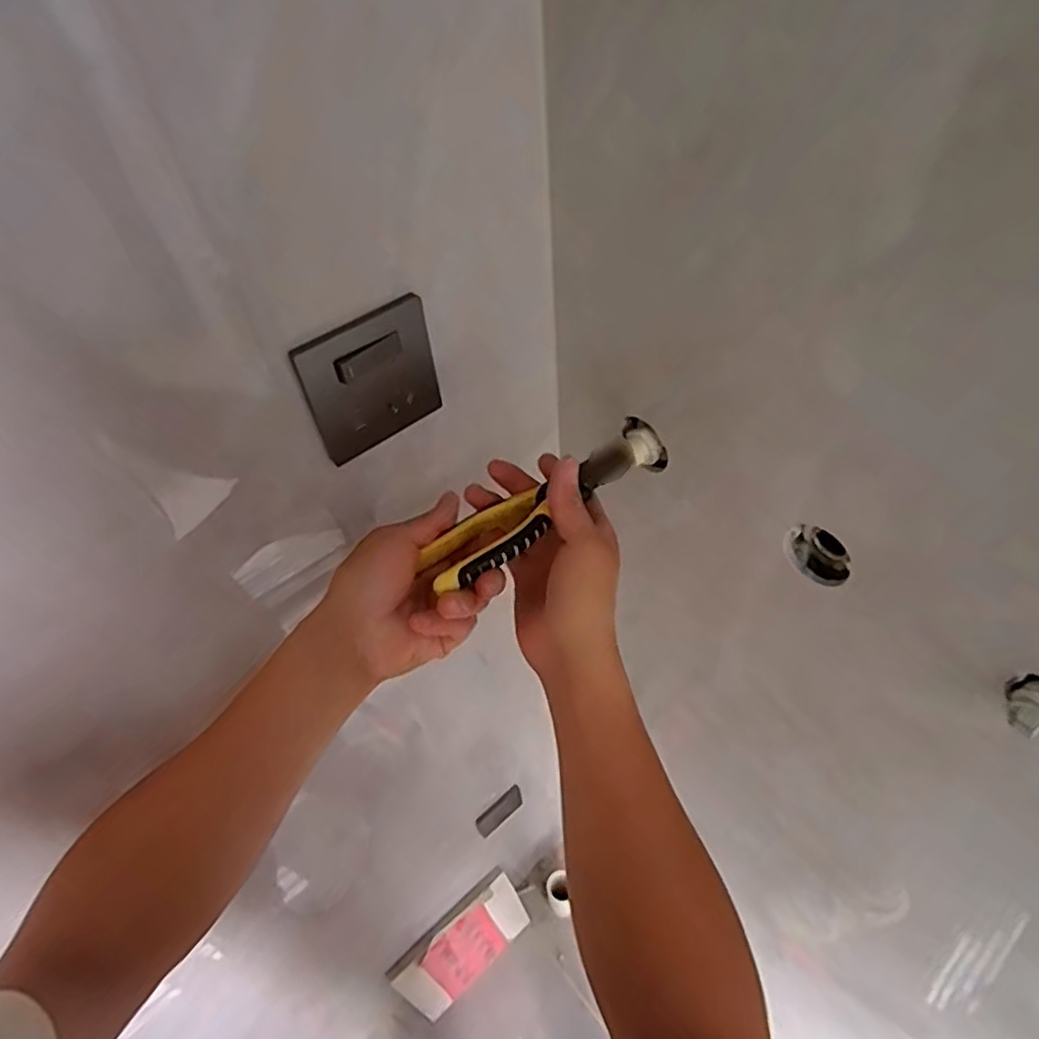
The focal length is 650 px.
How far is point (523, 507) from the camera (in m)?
0.449
